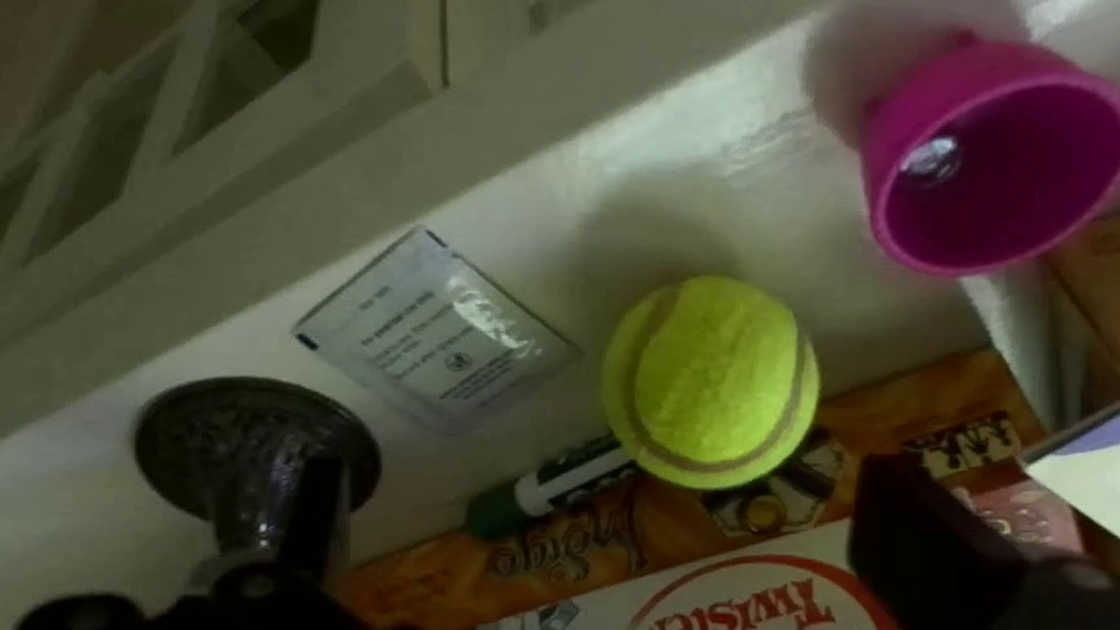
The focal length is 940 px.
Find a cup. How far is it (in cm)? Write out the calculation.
Location: (1002, 157)
Edge pixels: (918, 61), (1056, 245)
Size in the image = sqrt((1056 - 918)^2 + (245 - 61)^2) = 230 px
Actual size ≈ 5.9 cm
Distance from the camera = focal length * actual size / size in the image = 940 * 5.9 / 230 = 24.1 cm
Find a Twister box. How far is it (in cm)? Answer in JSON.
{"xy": [745, 620], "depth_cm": 29.7}
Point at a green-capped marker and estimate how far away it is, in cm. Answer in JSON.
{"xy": [552, 487], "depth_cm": 35.6}
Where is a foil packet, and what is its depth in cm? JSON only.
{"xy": [442, 333], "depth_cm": 31.2}
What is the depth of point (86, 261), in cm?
46.0
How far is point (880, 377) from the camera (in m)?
0.33
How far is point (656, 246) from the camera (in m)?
0.29
